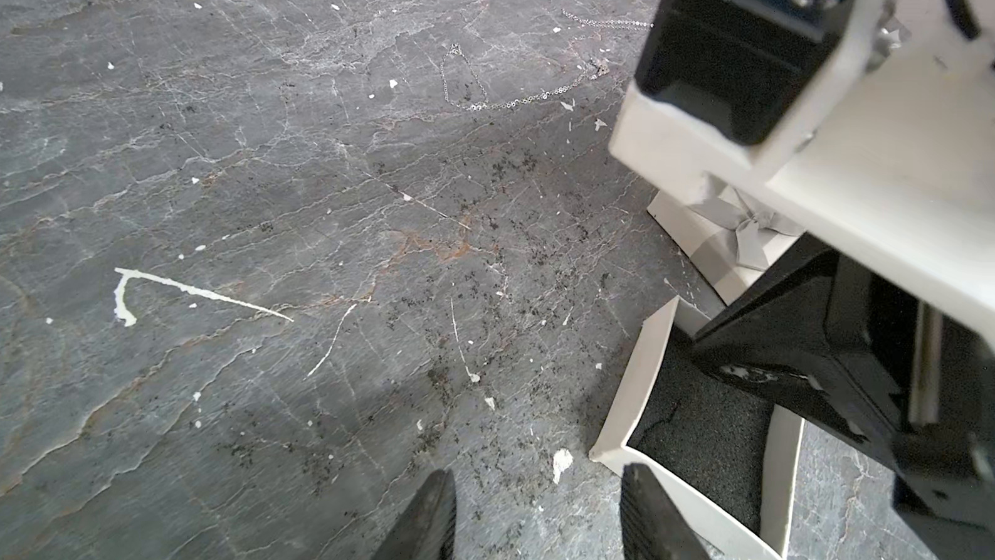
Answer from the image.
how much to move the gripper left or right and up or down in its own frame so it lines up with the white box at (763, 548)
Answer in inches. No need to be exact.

Right: 3 in, then down: 3 in

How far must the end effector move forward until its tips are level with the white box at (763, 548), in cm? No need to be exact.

4 cm

